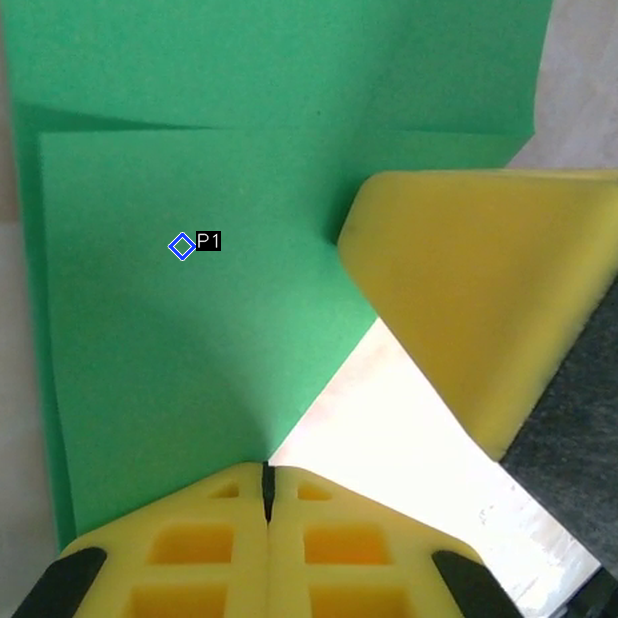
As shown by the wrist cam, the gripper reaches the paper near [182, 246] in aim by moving up.
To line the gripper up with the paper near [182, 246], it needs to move 1.2 cm to the left.
